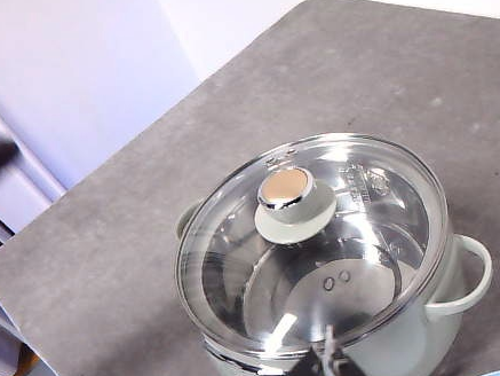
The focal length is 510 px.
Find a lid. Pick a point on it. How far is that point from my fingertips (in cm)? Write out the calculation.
Where the fingertips would meet: pixel (325, 358), depth ≈ 13.4 cm
Lid: pixel (360, 219), depth ≈ 51.9 cm
Ahead = object depth - fingertip depth = 51.9 - 13.4 = 38.5 cm
Right of the fingertips ≈ 3.5 cm
Down from the fingertips ≈ -6.5 cm
Distance = sqrt(ahead^2 + right^2 + down^2) = sqrt(38.5^2 + 3.5^2 + (-6.5)^2) = 39.2 cm
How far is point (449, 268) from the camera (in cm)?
40.3
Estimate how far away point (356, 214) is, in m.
0.52
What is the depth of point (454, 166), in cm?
62.7
